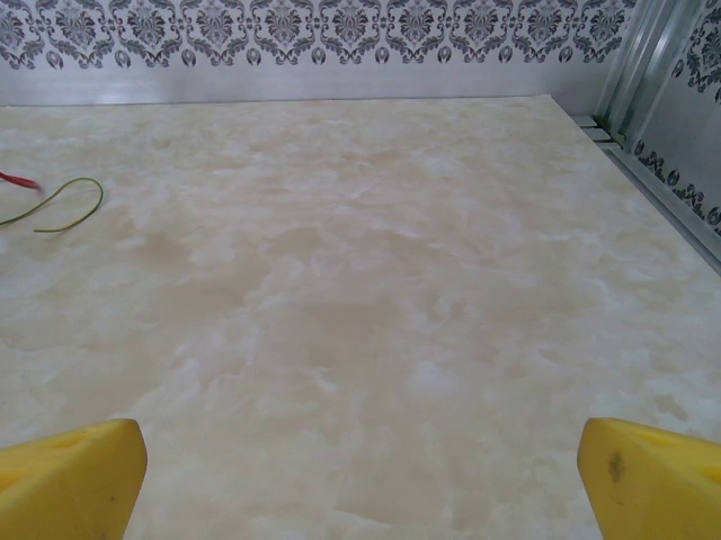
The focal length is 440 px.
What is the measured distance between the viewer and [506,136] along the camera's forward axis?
38.7 cm

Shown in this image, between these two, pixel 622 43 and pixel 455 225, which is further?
pixel 622 43

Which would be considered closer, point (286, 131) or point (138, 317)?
point (138, 317)

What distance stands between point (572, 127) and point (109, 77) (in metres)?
0.433

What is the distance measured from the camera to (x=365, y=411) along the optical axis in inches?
7.73

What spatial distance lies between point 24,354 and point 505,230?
280 millimetres

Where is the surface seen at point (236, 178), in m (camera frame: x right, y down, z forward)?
(-0.094, -0.073, 0.334)

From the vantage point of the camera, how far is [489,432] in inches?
7.48

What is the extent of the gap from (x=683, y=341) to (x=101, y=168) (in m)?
0.403

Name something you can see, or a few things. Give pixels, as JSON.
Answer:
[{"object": "yellow-green strand", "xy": [91, 212]}]

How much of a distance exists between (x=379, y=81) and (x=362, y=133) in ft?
0.265

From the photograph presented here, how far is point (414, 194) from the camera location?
0.322 metres

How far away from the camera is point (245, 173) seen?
1.108 feet

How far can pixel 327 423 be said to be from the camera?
19.2 cm

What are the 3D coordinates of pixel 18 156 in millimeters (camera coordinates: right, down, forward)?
(-275, -95, 353)

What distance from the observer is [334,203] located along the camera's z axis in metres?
0.312

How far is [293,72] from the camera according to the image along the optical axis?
421 millimetres

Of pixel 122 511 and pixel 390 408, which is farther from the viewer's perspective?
pixel 390 408
